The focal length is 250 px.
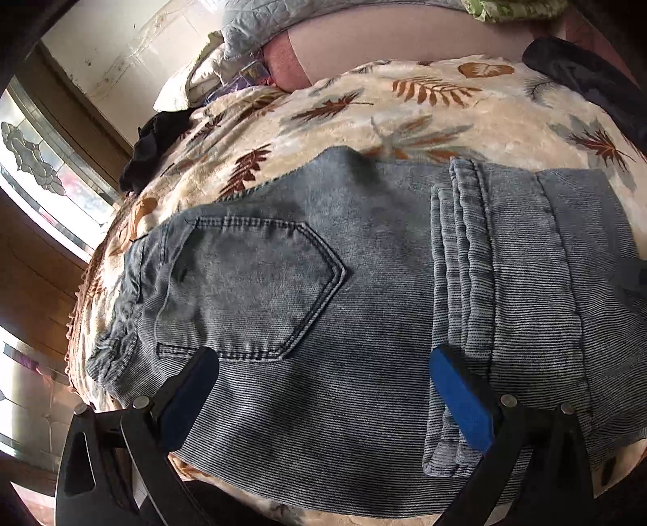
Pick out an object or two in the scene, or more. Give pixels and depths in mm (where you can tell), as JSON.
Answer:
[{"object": "dark garment", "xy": [586, 81]}, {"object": "stained-glass window", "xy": [32, 162]}, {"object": "leaf-patterned bedspread", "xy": [424, 117], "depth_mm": 219}]

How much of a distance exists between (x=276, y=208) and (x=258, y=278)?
6.9cm

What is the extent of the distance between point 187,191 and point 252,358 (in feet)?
0.978

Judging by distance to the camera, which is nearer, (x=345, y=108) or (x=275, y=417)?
(x=275, y=417)

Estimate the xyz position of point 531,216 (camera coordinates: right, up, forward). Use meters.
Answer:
(0.127, 0.038, 0.108)

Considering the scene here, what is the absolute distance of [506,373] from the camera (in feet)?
0.260

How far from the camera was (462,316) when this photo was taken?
0.103 meters

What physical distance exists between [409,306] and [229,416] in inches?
4.22

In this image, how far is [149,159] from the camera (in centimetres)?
52.0

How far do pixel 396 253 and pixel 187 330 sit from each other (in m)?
0.138

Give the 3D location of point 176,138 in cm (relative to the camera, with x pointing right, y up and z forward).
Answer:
(-44.6, 42.7, 57.0)

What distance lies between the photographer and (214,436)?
0.098m

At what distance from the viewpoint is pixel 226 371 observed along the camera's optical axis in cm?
12.7

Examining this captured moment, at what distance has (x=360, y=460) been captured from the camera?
3.25 inches

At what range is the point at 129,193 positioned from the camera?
598mm

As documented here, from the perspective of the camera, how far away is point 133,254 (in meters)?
0.219

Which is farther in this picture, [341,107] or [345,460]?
[341,107]

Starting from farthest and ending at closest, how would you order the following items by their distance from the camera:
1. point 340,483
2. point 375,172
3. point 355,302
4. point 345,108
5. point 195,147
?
point 195,147, point 345,108, point 375,172, point 355,302, point 340,483
